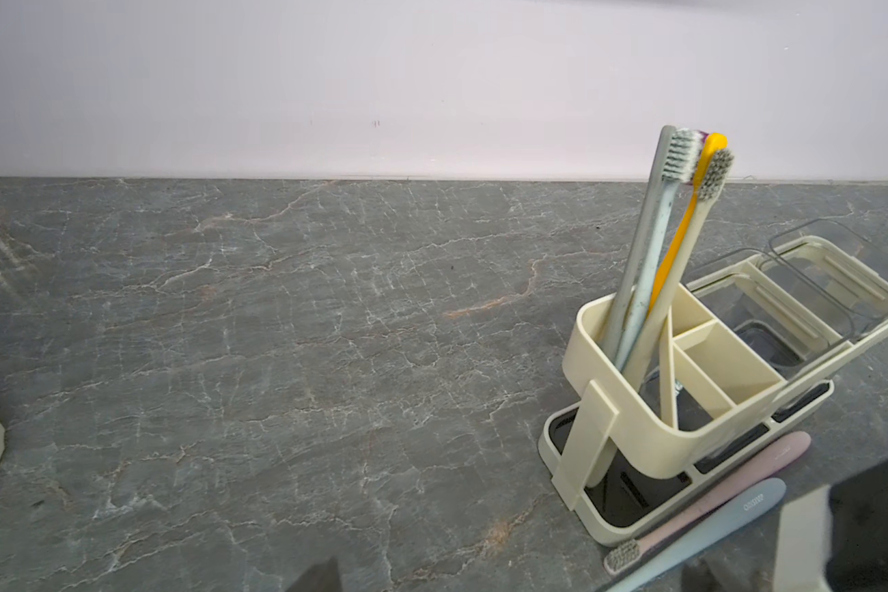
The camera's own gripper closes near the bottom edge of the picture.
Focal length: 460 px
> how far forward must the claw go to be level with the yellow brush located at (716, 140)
165 mm or so.
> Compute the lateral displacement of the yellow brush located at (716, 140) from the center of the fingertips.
My estimate is 97 mm to the right.
